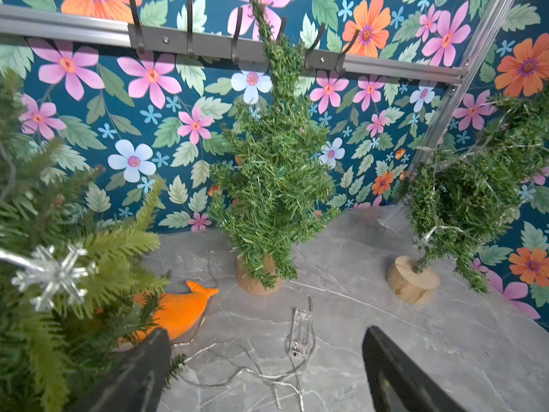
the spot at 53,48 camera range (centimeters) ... 35.6
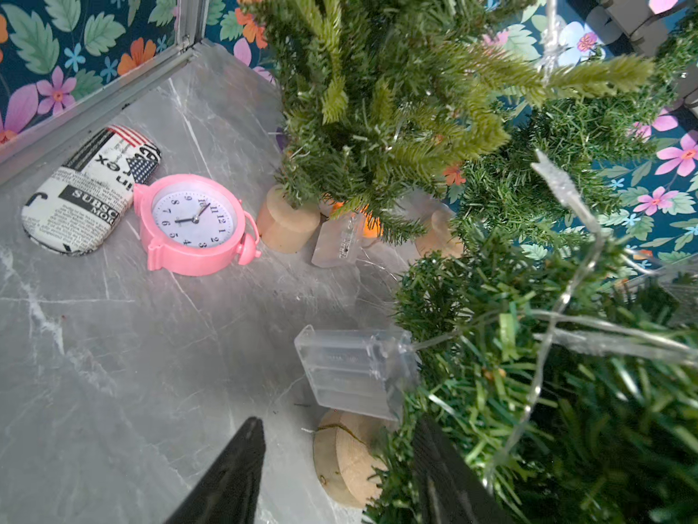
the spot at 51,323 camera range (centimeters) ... 24.5
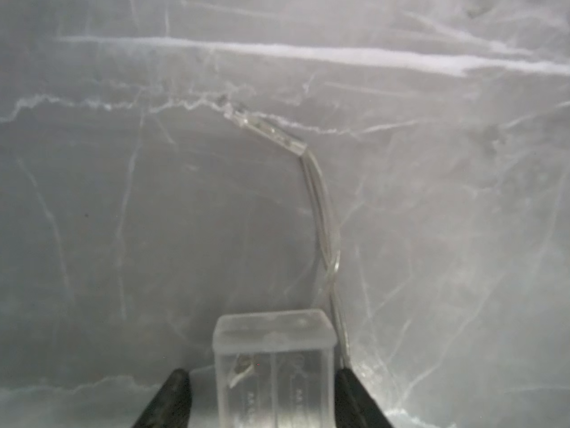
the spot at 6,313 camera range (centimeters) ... 8.7
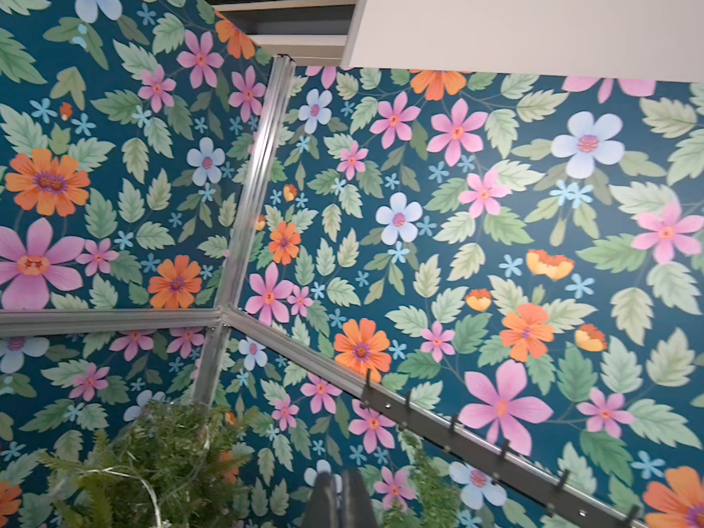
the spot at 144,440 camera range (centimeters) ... 42.9
